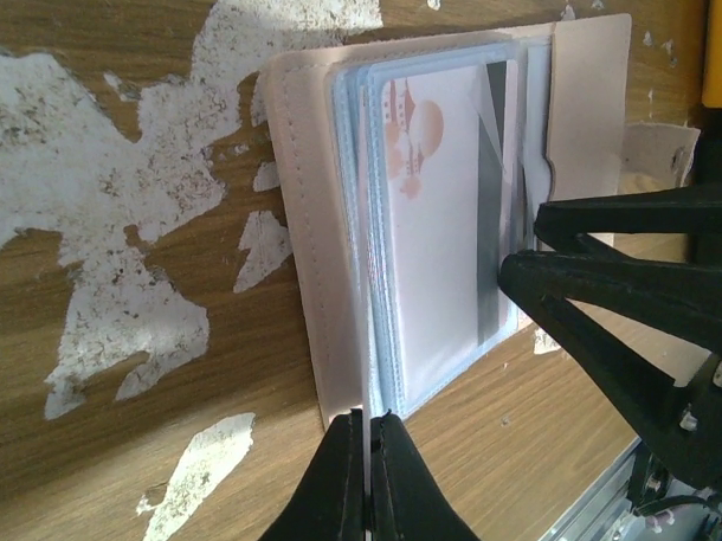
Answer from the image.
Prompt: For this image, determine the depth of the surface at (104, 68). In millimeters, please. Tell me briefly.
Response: The range from the camera to the surface at (104, 68) is 75 mm.

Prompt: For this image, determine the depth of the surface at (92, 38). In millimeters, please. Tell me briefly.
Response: The range from the camera to the surface at (92, 38) is 74 mm.

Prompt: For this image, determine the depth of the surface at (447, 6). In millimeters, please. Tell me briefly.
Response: The range from the camera to the surface at (447, 6) is 119 mm.

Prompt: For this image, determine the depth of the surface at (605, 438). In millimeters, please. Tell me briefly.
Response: The range from the camera to the surface at (605, 438) is 292 mm.

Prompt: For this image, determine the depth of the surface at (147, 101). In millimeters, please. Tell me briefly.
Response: The range from the camera to the surface at (147, 101) is 80 mm.

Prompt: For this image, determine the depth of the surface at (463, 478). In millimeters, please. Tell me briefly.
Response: The range from the camera to the surface at (463, 478) is 184 mm.

